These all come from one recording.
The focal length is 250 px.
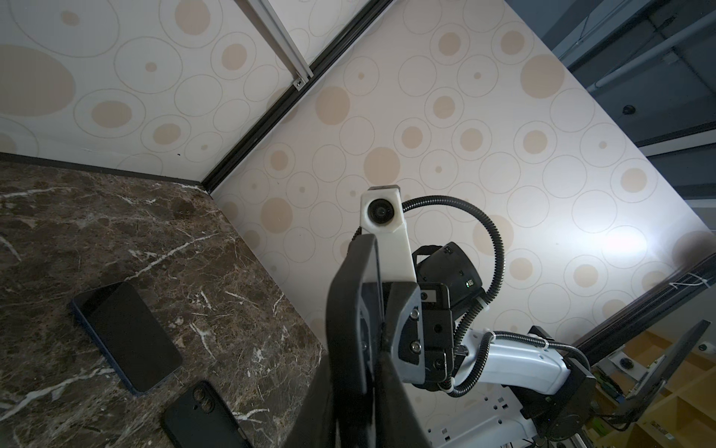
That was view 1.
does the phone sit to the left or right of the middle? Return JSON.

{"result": "left"}

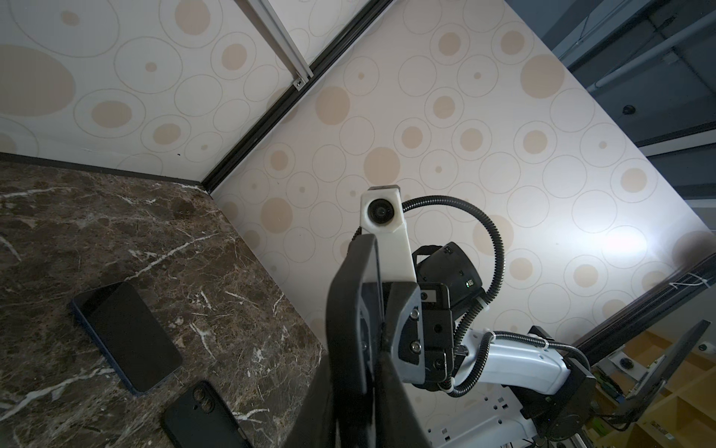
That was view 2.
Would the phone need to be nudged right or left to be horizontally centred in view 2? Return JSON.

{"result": "right"}

